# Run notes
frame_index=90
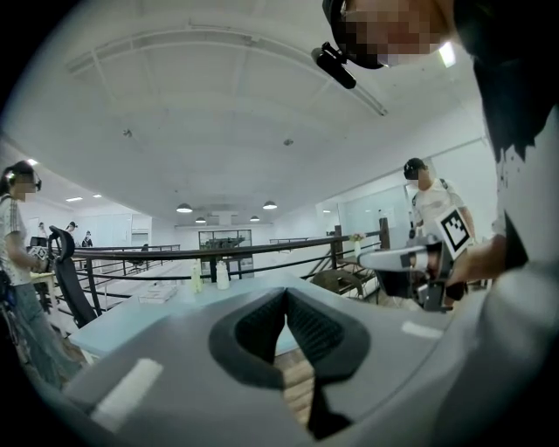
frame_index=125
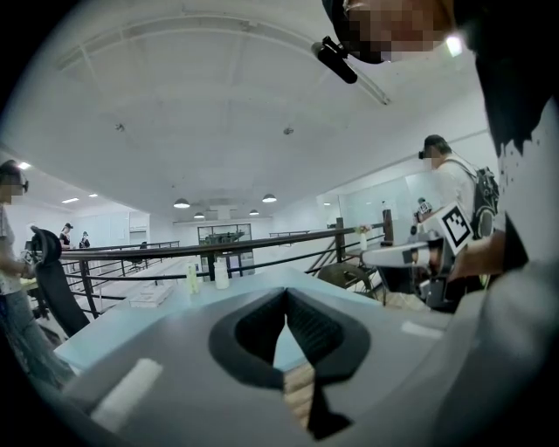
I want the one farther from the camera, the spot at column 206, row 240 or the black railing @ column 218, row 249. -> The spot at column 206, row 240.
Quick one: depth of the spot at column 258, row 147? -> About 3.72 m.
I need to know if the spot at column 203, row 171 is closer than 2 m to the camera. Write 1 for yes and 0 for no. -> 0
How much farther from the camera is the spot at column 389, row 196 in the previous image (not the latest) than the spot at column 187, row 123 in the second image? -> 1.67 m.
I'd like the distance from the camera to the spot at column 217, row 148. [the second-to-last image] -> About 3.29 m.
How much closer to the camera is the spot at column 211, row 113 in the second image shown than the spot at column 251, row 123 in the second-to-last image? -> 0.46 m.
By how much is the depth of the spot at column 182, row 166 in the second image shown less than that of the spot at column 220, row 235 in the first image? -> 3.29 m.
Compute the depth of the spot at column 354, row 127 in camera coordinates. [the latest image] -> About 2.85 m.
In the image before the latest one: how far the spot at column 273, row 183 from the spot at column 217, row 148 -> About 3.06 m.
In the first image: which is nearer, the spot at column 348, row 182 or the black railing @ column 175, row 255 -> The black railing @ column 175, row 255.
